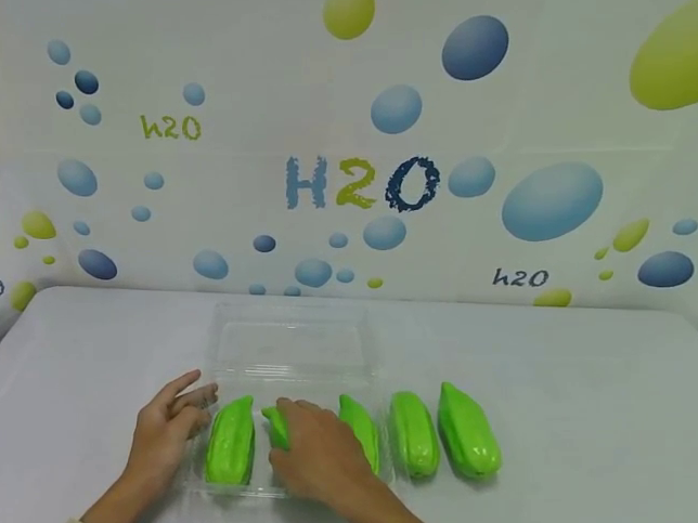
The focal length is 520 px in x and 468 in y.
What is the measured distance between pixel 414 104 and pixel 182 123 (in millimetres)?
278

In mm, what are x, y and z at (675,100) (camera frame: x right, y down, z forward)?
(359, -199, 687)

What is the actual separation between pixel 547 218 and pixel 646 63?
0.722ft

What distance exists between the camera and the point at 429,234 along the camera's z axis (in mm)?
777

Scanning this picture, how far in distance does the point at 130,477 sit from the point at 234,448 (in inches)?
4.40

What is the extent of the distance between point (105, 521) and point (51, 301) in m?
0.467

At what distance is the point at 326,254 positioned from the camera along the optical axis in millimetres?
791

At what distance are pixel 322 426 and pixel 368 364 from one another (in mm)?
231

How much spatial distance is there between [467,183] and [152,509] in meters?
0.578

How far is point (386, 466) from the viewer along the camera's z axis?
1.752 ft

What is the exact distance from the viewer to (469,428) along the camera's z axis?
1.907 ft

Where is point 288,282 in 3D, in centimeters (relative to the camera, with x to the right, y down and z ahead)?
(-9.5, 3.6, 81.2)

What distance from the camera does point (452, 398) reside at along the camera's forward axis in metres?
0.621

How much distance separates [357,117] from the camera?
0.659 meters

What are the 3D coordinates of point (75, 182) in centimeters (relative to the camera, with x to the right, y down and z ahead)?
(-37.2, -12.2, 66.6)

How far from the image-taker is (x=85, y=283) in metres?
0.794

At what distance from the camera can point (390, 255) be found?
2.611 feet

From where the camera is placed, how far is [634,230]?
83.0cm

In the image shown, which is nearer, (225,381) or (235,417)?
(235,417)
